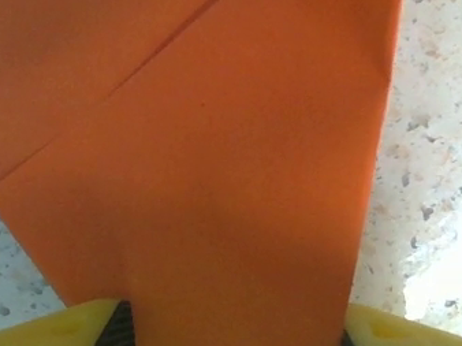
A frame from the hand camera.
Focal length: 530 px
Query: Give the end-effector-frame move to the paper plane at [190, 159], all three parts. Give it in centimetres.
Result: Left: 0.6 centimeters / up: 2.5 centimeters / forward: 1.5 centimeters
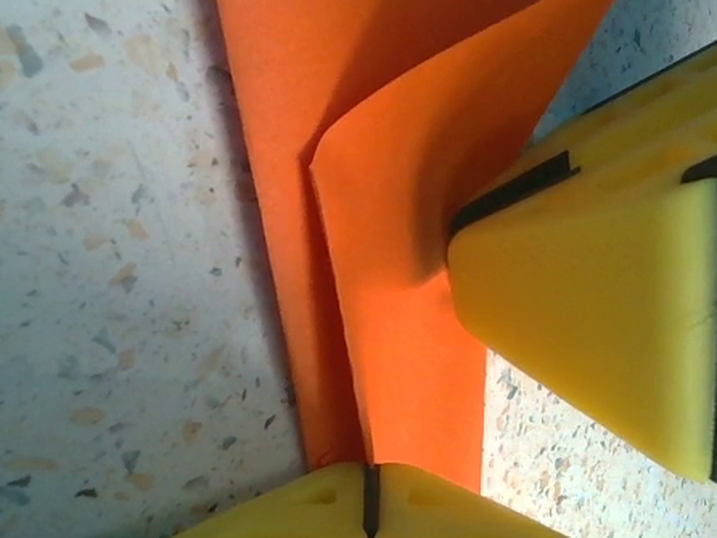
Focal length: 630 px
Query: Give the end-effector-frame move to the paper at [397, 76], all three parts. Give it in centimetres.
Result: Right: 0.3 centimeters / up: 5.6 centimeters / forward: 2.6 centimeters
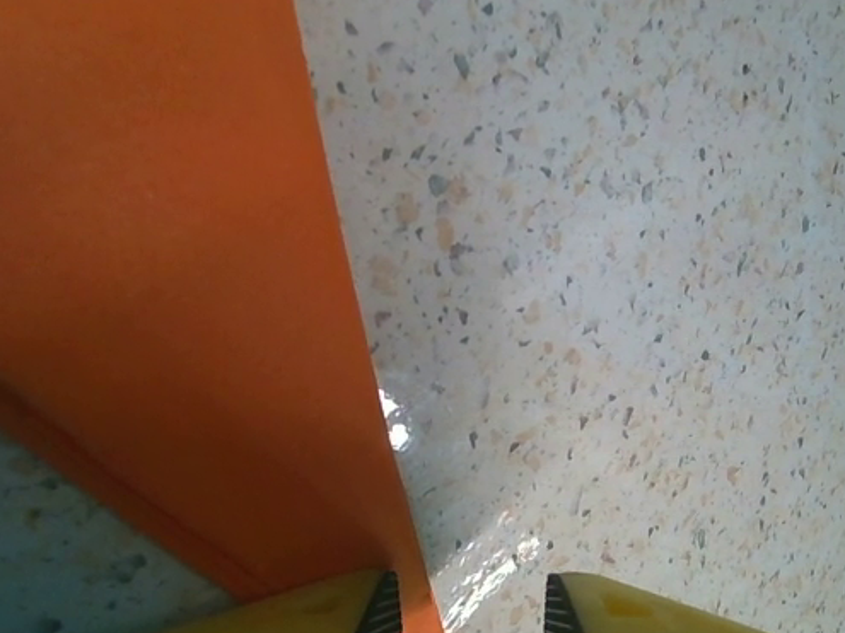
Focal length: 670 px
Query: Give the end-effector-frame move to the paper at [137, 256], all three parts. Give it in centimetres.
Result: Left: 3.5 centimeters / up: 5.1 centimeters / back: 0.2 centimeters
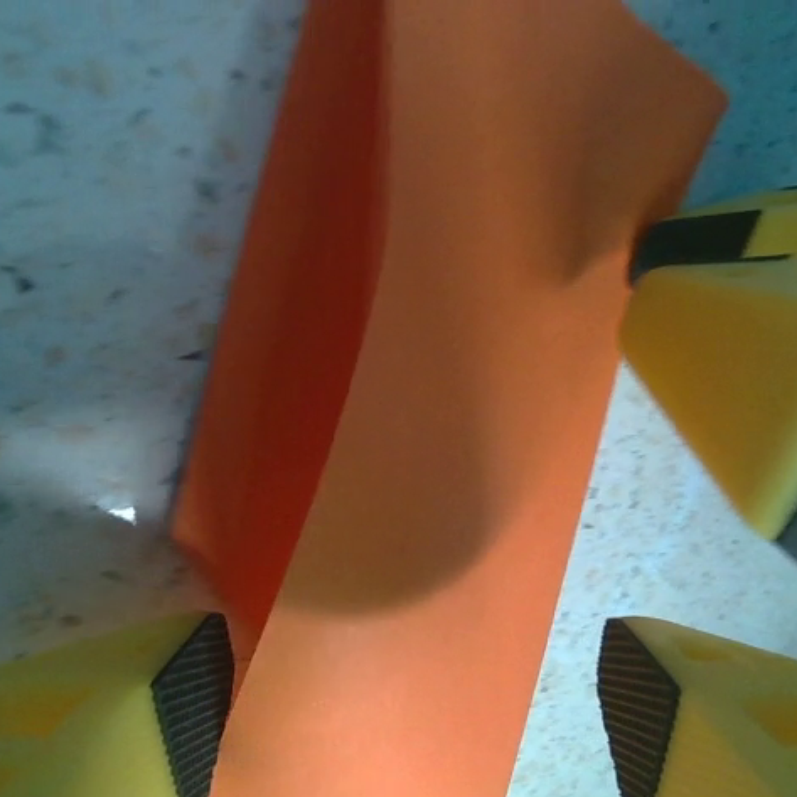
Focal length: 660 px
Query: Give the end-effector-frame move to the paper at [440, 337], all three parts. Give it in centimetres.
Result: Right: 0.4 centimeters / up: 3.2 centimeters / forward: 3.6 centimeters
